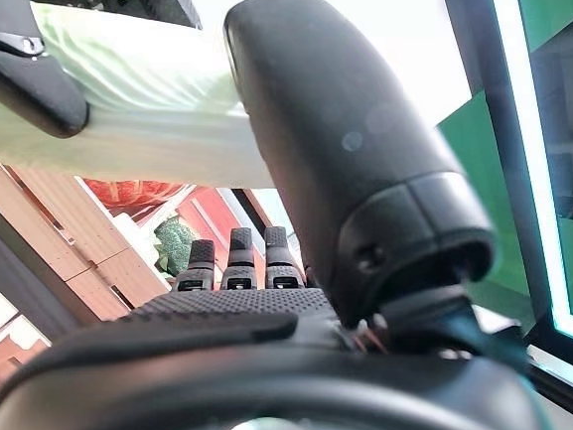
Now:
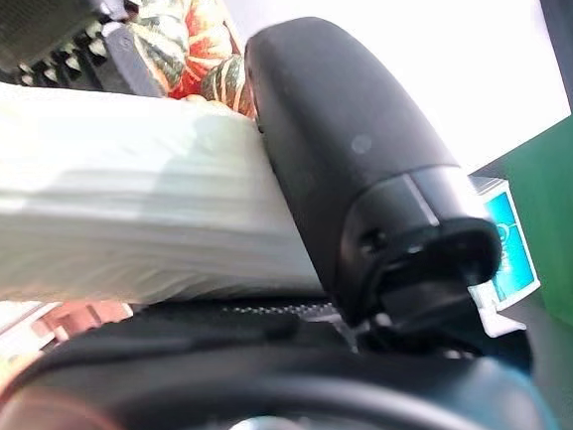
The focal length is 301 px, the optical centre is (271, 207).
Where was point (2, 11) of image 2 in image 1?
out of view
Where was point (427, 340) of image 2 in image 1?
on the gripper
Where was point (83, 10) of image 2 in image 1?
out of view
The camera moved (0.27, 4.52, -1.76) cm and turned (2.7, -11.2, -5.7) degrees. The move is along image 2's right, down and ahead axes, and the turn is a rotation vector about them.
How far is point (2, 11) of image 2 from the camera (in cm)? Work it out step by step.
Same point in image 1: out of view, so can't triangulate
Estimated depth ~ 13.9 cm
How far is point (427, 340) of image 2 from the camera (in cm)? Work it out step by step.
Same point in image 1: it moves with the camera, so can't triangulate
Estimated depth ~ 5.4 cm
